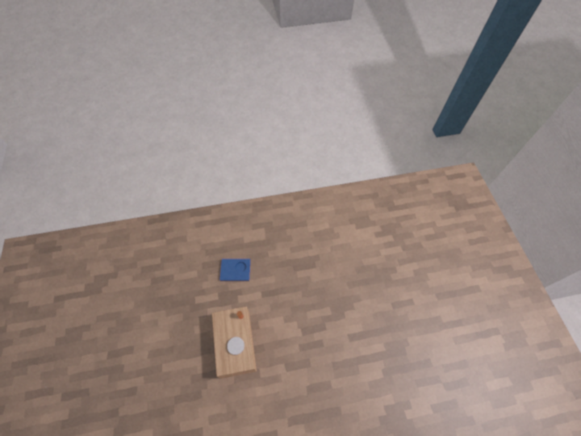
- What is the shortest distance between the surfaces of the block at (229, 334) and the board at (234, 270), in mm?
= 64
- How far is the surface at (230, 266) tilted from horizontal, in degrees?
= 0
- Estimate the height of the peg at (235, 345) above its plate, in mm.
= 7
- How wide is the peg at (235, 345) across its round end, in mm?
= 29
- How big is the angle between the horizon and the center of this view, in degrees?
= 61
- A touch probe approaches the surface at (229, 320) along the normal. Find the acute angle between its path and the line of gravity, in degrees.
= 0
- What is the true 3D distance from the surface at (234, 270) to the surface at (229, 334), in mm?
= 141
